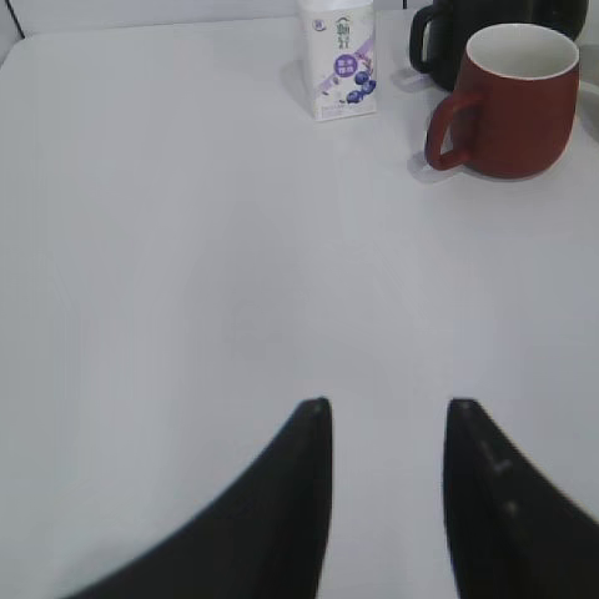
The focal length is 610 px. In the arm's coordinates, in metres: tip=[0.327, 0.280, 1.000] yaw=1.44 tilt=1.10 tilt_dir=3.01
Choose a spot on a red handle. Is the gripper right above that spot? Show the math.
Red handle: at (463, 100)
Where the gripper would land: below the picture
Offset right in the picture ≈ 0.056 m
Offset up in the picture ≈ 0.314 m
Picture right, in the arm's axes = (cos(yaw), sin(yaw)) = (cos(1.44), sin(1.44)) = (0.130, 0.991)
Picture up, in the arm's axes = (-sin(yaw), cos(yaw)) = (-0.991, 0.130)
Move = offset right × picture right + offset up × picture up = 0.056 × (0.130, 0.991) + 0.314 × (-0.991, 0.130) = (-0.304, 0.096) m
Goal = tip + move = (0.327, 0.280) + (-0.304, 0.096) = (0.023, 0.376) m
Distance to move = √((-0.304)² + 0.096²) = 0.319 m
Lined up (within 0.02 m)? 0.319 ≥ 0.02, so no
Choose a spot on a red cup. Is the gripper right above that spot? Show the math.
Red cup: at (507, 112)
Where the gripper would land: below the picture
Offset right in the picture ≈ 0.085 m
Offset up in the picture ≈ 0.307 m
Picture right, in the arm's axes = (cos(yaw), sin(yaw)) = (cos(1.44), sin(1.44)) = (0.130, 0.991)
Picture up, in the arm's axes = (-sin(yaw), cos(yaw)) = (-0.991, 0.130)
Move = offset right × picture right + offset up × picture up = 0.085 × (0.130, 0.991) + 0.307 × (-0.991, 0.130) = (-0.293, 0.124) m
Goal = tip + move = (0.327, 0.280) + (-0.293, 0.124) = (0.034, 0.404) m
Distance to move = √((-0.293)² + 0.124²) = 0.318 m
Lined up (within 0.02 m)? 0.318 ≥ 0.02, so no
